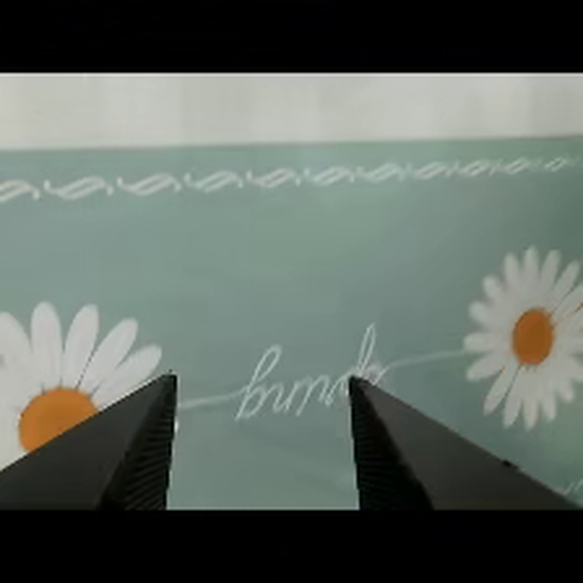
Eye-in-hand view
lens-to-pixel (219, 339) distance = 13 inches.
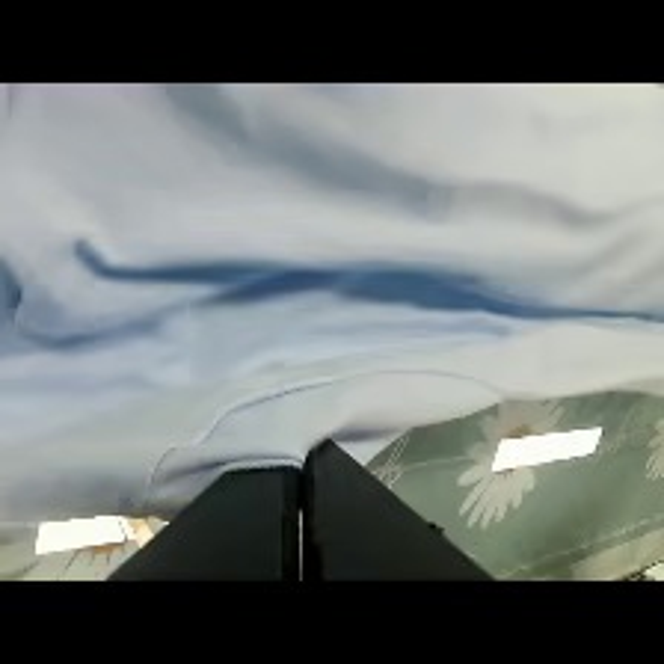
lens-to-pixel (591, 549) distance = 26 inches.
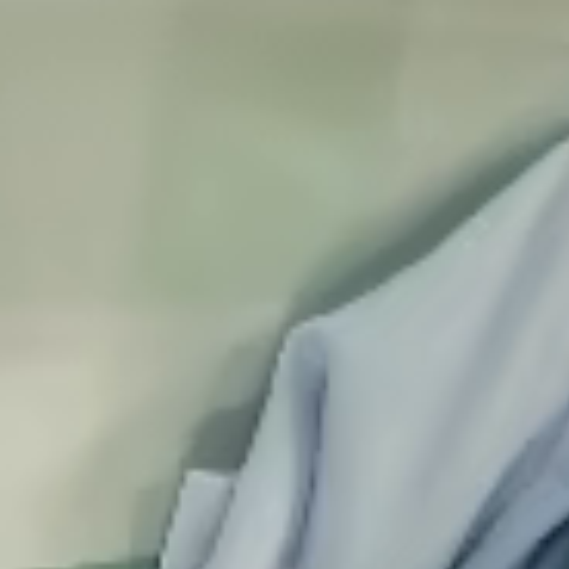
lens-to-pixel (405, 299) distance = 9 inches.
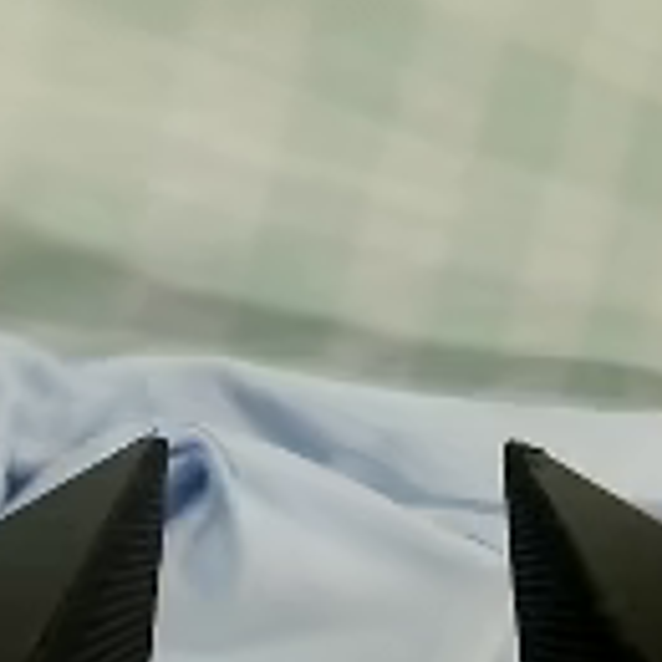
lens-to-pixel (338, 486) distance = 15 inches.
